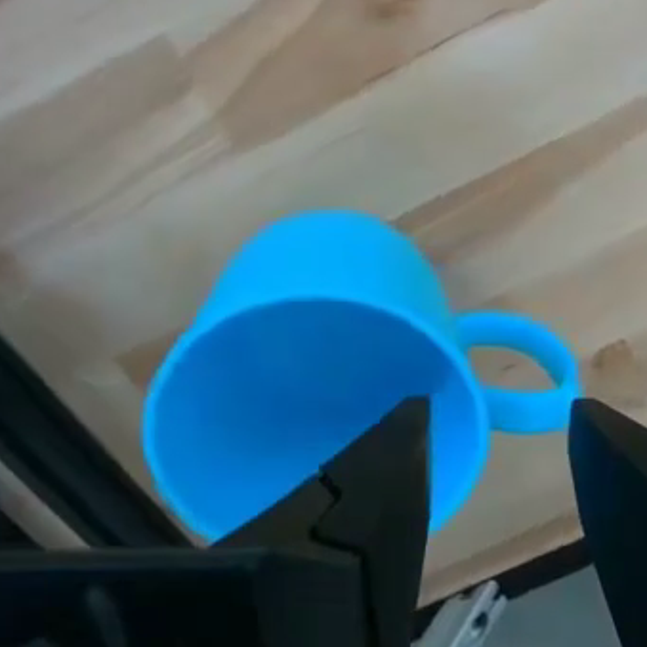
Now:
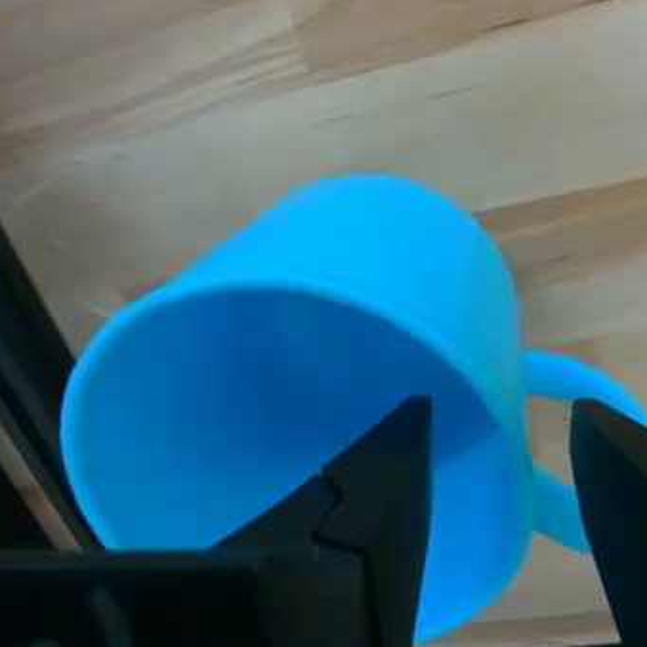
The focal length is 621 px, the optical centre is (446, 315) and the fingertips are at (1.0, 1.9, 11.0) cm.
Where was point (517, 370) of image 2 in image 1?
[457, 330]
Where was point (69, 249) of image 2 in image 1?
[62, 336]
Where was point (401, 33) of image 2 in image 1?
[300, 100]
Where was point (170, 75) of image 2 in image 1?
[120, 175]
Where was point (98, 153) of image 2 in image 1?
[71, 252]
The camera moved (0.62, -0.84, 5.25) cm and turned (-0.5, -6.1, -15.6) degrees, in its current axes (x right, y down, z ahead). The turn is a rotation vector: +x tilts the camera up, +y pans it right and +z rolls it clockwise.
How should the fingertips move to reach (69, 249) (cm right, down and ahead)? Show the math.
Same point in image 1: (62, 336)
Lens distortion: small
With the camera's turn undone = (62, 336) rotated by (0.5, 6.1, 15.6) degrees = (156, 240)
Parallax in x = 156 - 69 = 87 px
Pixels from centre = 156 - 446 = -290 px
Depth = (focal length * move right - pixels from centre * move ahead) / parallax = (621 * 0.62 - (-290) * 5.25) / 87 = (385.02 - (-1522.5)) / 87 = 1907.52 / 87 = 21.9 cm
Right of the camera: about -13.5 cm
Down from the camera: about -2.3 cm
From the fingertips = (right, down, depth) - fingertips = (-13.5, -2.3, 21.9) - (1.0, 1.9, 11.0) = (-14.5, -4.2, 10.9) cm
If I closed now, would that point be between the fingertips? no
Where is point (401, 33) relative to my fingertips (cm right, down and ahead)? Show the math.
Same point in image 1: (300, 100)
Lens distortion: small
With the camera's turn undone = (300, 100) rotated by (0.5, 6.1, 15.6) degrees = (430, 75)
Parallax in y = 75 - 33 = 42 px
Pixels from centre = 75 - 315 = -240 px
Depth = (focal length * move down - pixels from centre * move ahead) / parallax = (621 * (-0.84) - (-240) * 5.25) / 42 = (-521.64 - (-1260)) / 42 = 738.36 / 42 = 17.6 cm
Right of the camera = (x - centre x) * depth / focal length = (401 - 446) * 17.6 / 621 = -1.3 cm
Down from the camera = (y - centre y) * depth / focal length = (33 - 315) * 17.6 / 621 = -8.0 cm
From the fingertips = (right, down, depth) - fingertips = (-1.3, -8.0, 17.6) - (1.0, 1.9, 11.0) = (-2.3, -9.9, 6.6) cm
If I closed now, would that point be between the fingertips? no
